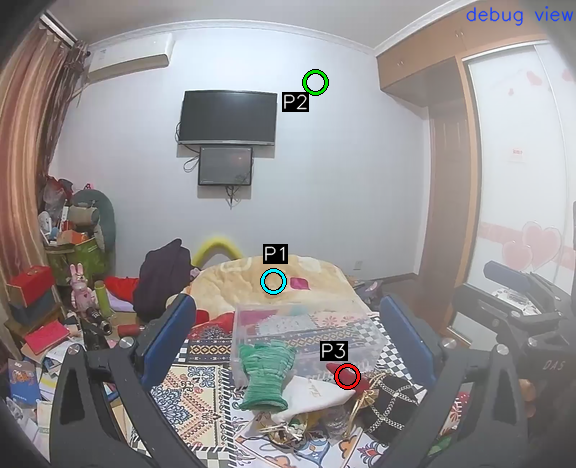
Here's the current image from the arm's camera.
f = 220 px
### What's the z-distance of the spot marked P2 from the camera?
1.599 meters.

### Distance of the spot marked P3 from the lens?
0.233 meters.

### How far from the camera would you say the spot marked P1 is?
0.927 meters.

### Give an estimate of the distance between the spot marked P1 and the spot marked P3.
0.708 meters.

